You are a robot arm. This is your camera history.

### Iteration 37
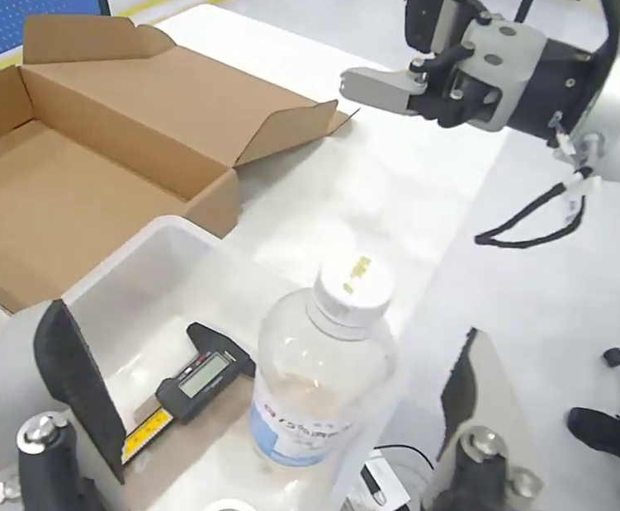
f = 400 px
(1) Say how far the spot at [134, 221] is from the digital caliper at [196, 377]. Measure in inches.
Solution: About 7.8 inches apart.
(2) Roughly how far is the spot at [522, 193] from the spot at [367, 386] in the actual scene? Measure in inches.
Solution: 74.6 inches or so.
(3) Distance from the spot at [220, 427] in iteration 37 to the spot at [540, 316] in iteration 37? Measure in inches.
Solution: My estimate is 54.0 inches.
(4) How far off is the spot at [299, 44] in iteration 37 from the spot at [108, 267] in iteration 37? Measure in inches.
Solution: About 24.0 inches, straight-line.

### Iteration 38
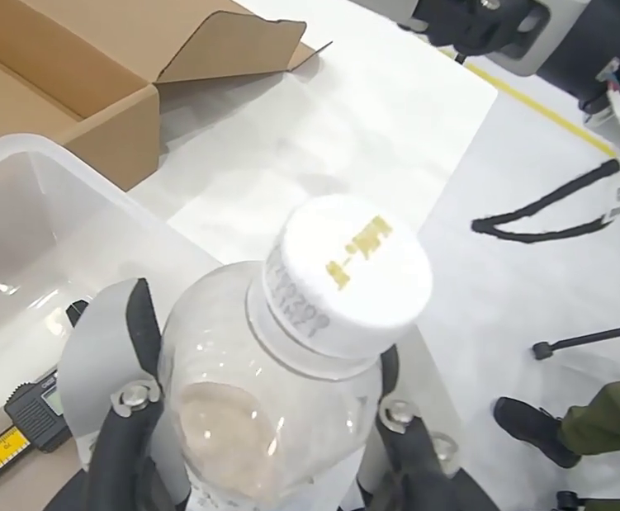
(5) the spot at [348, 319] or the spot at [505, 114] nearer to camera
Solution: That would be the spot at [348, 319].
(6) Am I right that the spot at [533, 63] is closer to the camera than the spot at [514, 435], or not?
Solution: Yes.

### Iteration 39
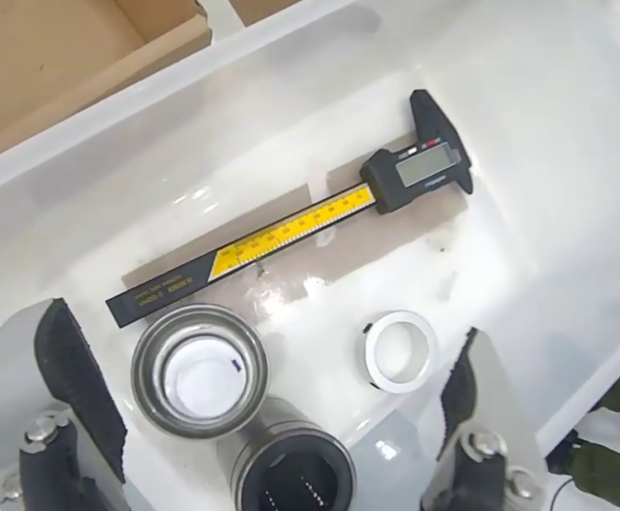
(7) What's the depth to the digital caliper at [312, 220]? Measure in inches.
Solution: About 9.1 inches.
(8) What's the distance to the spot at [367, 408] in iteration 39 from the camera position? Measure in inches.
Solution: 9.2 inches from the camera.
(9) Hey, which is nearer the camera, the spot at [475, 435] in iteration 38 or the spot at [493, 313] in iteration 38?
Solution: The closer one is the spot at [475, 435] in iteration 38.

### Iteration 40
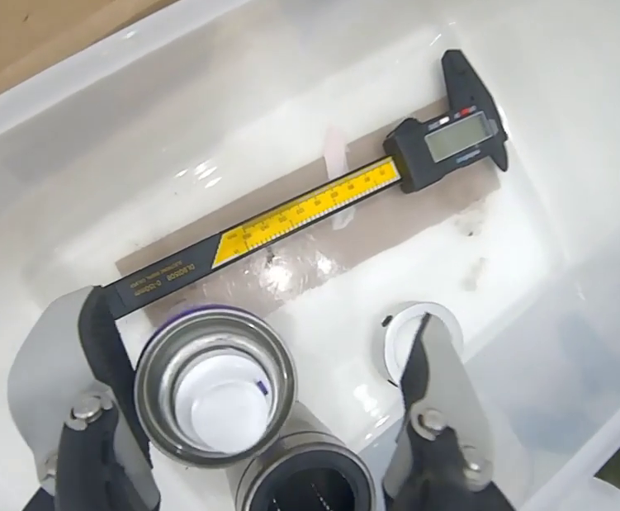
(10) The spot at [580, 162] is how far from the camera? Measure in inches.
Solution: The depth is 10.9 inches.
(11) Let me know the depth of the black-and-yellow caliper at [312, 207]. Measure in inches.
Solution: Around 8.0 inches.
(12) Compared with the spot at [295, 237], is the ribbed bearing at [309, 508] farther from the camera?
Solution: No.
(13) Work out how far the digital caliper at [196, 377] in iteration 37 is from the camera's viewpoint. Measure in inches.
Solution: About 11.2 inches.
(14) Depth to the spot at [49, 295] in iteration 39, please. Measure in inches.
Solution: Close to 7.4 inches.
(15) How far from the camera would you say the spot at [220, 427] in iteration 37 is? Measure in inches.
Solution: Approximately 10.9 inches.
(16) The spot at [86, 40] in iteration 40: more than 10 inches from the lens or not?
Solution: No.
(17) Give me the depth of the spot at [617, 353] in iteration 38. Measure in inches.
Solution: Roughly 56.5 inches.
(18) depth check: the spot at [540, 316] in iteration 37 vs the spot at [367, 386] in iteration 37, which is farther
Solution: I think the spot at [540, 316] in iteration 37.
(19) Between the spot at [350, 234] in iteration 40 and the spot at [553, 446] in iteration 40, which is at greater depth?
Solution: That's the spot at [350, 234] in iteration 40.
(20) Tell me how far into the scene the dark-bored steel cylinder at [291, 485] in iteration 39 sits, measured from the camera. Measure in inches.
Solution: Roughly 5.7 inches from the viewpoint.
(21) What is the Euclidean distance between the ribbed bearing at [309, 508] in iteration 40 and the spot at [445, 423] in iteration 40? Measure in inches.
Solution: About 2.8 inches, straight-line.
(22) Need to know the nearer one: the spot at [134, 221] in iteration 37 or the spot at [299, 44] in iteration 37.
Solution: That's the spot at [134, 221] in iteration 37.
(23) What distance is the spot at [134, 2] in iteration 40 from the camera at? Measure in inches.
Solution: The depth is 5.1 inches.
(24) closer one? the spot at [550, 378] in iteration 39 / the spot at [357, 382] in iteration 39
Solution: The spot at [550, 378] in iteration 39 is closer.
